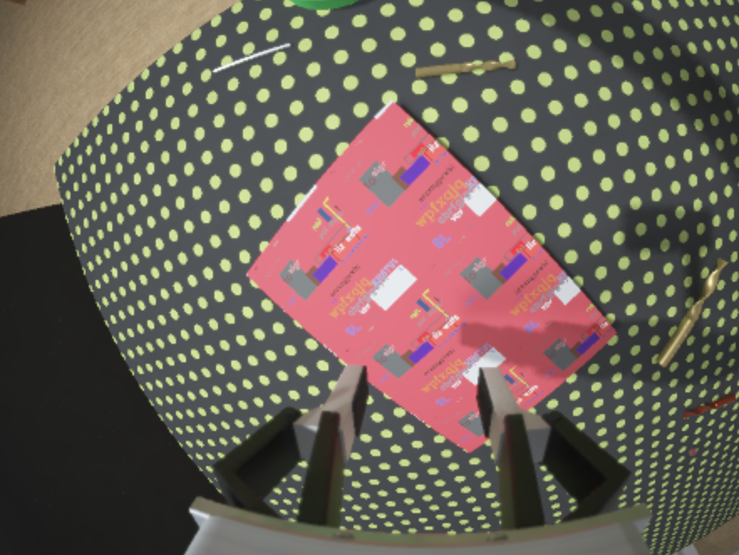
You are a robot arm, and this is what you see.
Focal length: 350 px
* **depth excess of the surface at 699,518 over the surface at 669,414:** 5.1 cm
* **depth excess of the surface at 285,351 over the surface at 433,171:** 7.3 cm
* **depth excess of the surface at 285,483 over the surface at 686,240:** 14.8 cm
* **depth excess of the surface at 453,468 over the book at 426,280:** 6.4 cm
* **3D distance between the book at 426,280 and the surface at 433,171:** 7.1 cm
